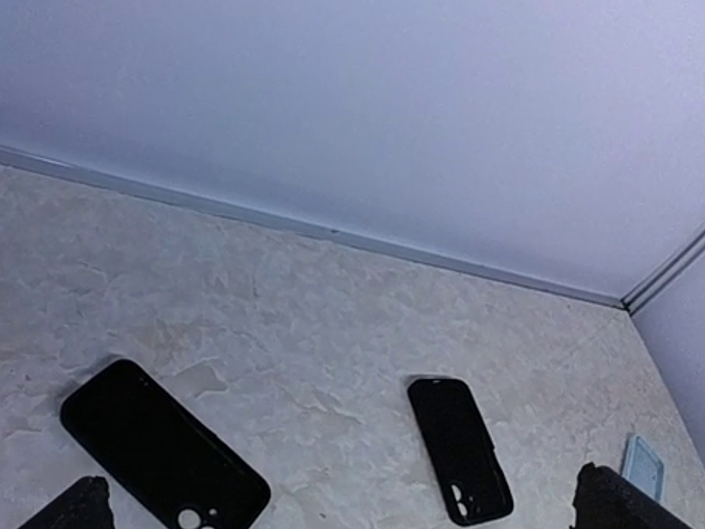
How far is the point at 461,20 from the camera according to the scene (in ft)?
1.567

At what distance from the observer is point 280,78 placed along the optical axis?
1.601 ft

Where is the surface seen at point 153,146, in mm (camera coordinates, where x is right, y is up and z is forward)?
(-199, 118, 515)

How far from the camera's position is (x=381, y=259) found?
0.634 metres

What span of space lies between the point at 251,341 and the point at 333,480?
138 mm

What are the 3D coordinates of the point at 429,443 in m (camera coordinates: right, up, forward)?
(0.071, -0.165, 0.483)

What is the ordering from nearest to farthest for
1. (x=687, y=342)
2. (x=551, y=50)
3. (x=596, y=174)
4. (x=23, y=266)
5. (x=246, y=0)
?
(x=23, y=266) < (x=246, y=0) < (x=551, y=50) < (x=596, y=174) < (x=687, y=342)

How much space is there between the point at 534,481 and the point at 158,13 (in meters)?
0.574

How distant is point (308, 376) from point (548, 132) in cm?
39.6

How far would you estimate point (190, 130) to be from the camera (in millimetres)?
511

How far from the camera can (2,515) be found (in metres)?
0.266

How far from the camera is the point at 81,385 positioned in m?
0.355

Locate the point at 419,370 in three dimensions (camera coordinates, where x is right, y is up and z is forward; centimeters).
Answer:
(6.8, -10.8, 54.7)

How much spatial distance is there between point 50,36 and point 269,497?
0.421 m

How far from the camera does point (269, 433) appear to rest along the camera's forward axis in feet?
1.356

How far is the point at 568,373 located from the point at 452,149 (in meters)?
0.336

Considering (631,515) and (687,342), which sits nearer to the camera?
(631,515)

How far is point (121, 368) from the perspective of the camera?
1.231 ft

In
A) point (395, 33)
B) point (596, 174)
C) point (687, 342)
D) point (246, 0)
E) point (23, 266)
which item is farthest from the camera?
point (687, 342)

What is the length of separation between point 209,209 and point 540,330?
1.507 feet

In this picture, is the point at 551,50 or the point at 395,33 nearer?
the point at 395,33

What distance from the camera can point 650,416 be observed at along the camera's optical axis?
2.362 ft

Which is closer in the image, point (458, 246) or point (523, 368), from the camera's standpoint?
point (523, 368)
